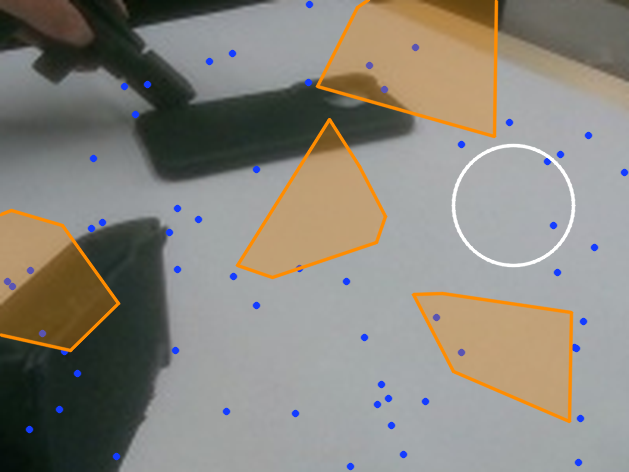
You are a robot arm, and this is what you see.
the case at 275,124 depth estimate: 0.43 m
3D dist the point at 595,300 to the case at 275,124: 0.22 m
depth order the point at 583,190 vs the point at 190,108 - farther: the point at 190,108
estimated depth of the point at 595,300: 0.30 m
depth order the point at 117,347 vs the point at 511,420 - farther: the point at 511,420
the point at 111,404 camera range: 0.08 m
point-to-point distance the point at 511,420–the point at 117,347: 0.20 m
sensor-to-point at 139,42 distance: 0.42 m
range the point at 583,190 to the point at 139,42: 0.28 m
